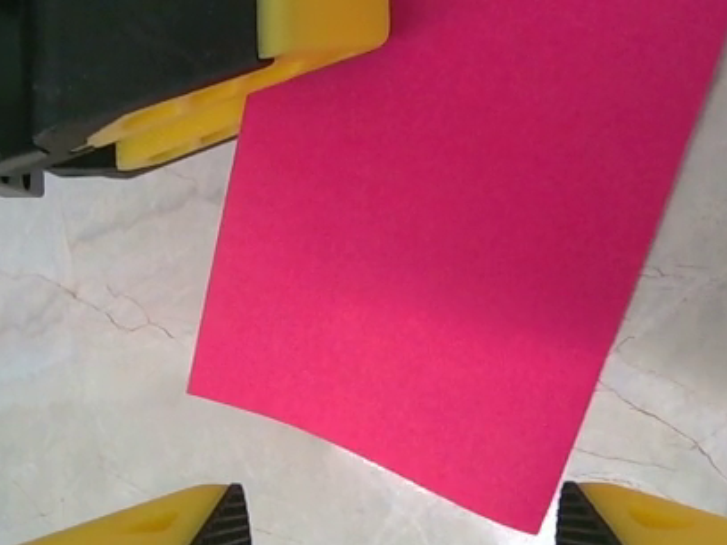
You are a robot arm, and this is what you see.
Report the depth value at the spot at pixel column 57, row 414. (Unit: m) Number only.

0.262

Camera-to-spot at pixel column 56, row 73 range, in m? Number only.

0.105

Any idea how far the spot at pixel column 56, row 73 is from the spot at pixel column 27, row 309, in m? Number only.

0.190

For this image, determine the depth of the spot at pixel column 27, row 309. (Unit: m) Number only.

0.272

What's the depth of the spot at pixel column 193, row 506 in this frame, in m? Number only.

0.083

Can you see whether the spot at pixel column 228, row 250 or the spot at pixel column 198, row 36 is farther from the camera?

spot at pixel column 228, row 250

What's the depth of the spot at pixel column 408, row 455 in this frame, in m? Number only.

0.181

